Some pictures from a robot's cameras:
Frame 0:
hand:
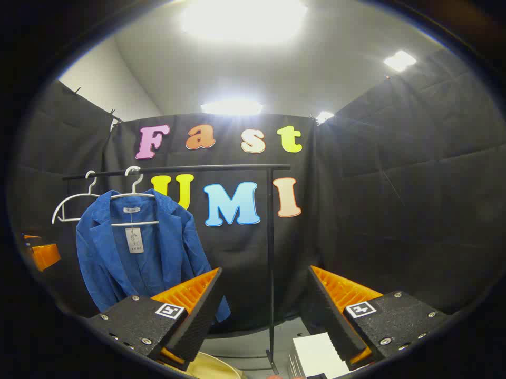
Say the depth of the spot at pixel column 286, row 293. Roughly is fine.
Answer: Maybe 1.02 meters.
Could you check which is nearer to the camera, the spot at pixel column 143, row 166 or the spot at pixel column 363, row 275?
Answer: I'd say the spot at pixel column 363, row 275.
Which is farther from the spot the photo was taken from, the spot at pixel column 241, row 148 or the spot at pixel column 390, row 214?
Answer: The farther one is the spot at pixel column 241, row 148.
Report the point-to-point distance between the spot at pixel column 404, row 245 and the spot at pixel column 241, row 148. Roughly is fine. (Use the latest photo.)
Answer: roughly 1.19 meters
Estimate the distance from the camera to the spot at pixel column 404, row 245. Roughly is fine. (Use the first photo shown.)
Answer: I'd estimate 0.47 meters.
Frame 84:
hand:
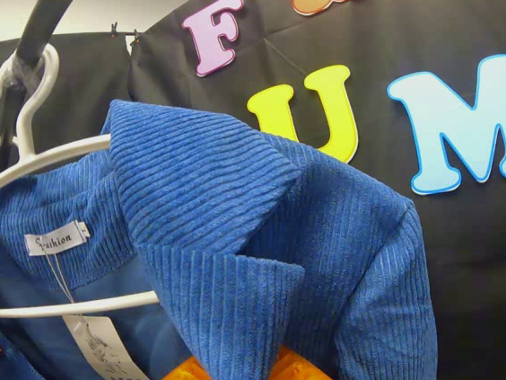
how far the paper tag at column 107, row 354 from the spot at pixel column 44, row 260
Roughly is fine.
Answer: Looks like 0.08 meters.
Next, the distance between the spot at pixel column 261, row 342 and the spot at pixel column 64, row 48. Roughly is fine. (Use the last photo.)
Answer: The distance is about 1.57 meters.
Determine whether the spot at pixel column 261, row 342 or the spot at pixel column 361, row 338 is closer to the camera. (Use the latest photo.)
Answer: I'd say the spot at pixel column 261, row 342.
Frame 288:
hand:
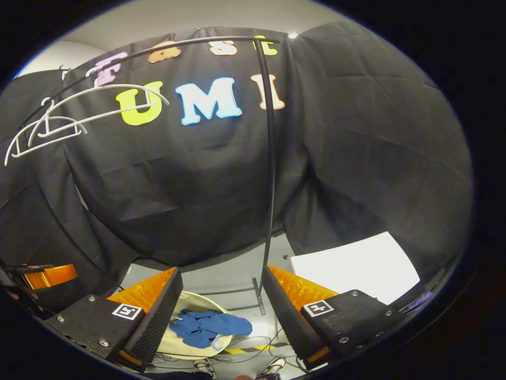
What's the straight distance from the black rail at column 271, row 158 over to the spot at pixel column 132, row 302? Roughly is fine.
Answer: Estimated: 0.43 meters.
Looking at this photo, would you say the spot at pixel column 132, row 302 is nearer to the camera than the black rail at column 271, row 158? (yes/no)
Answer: yes
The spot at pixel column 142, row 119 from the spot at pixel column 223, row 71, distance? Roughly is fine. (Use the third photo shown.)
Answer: I get 0.59 meters.
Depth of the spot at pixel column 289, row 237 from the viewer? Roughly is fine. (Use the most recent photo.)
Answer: Looks like 1.33 meters.
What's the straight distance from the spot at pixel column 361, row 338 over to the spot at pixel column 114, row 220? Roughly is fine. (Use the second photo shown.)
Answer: It's about 0.15 meters.
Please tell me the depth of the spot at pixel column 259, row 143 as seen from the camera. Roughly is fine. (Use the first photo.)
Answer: The depth is 1.18 meters.
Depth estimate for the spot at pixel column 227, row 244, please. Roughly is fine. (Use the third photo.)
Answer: Around 1.24 meters.
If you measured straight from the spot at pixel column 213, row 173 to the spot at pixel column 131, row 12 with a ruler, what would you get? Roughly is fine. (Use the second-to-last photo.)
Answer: Approximately 2.43 meters.
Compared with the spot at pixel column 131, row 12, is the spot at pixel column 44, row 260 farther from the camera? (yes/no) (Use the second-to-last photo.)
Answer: no
